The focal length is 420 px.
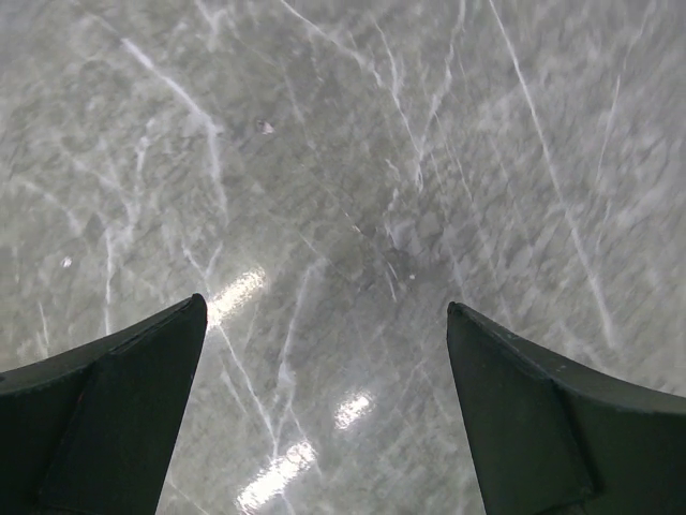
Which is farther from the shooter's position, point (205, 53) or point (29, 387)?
point (205, 53)

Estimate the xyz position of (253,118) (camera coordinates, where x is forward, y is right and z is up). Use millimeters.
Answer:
(322, -68, 109)

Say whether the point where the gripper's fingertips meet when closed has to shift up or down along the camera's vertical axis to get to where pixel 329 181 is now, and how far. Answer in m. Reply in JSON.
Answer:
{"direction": "up", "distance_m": 0.078}

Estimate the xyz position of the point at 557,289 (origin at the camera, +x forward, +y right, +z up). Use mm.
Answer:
(336, 174, -23)

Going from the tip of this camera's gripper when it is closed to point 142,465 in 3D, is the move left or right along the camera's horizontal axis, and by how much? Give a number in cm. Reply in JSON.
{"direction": "left", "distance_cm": 4.3}

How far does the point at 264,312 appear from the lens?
314 millimetres

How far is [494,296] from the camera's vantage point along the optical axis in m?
0.33

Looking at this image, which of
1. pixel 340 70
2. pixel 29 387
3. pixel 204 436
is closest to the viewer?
pixel 29 387

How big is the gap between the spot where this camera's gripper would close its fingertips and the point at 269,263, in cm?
17.5

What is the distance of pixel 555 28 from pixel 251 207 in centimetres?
29.4

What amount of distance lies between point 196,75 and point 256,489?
0.32 meters

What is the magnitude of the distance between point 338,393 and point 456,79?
265 mm

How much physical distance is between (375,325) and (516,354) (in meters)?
0.23

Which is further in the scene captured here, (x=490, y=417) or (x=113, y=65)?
(x=113, y=65)

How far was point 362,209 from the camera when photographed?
325mm

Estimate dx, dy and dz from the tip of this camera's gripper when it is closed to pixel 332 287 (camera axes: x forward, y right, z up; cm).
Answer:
(17.1, -0.1, -0.3)

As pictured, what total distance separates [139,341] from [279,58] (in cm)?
28.7

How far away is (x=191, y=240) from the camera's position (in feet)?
1.02

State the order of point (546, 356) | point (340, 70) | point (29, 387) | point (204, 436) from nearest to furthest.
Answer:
1. point (29, 387)
2. point (546, 356)
3. point (204, 436)
4. point (340, 70)

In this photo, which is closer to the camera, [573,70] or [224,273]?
[224,273]

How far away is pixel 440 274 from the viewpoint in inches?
12.90

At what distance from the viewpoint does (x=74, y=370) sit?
81 mm

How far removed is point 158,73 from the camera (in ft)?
1.04

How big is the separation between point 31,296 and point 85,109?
0.469ft

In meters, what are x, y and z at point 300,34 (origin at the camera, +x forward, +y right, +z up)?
(0.329, -0.032, 0.178)

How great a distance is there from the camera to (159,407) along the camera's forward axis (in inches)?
4.41

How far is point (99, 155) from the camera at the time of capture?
31.0 centimetres
